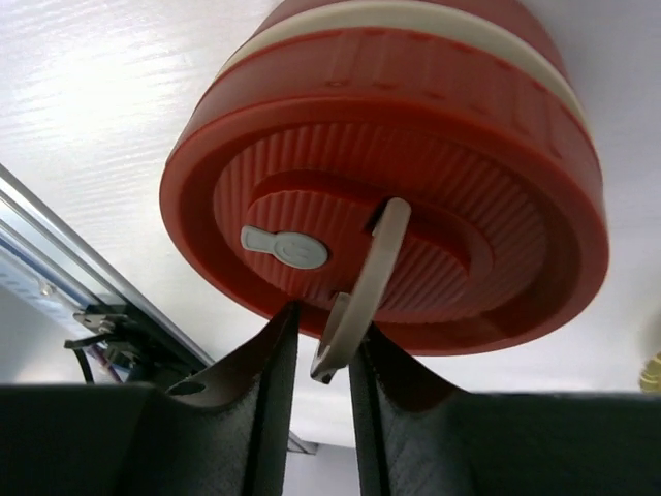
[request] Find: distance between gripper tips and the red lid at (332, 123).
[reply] 8.3 cm
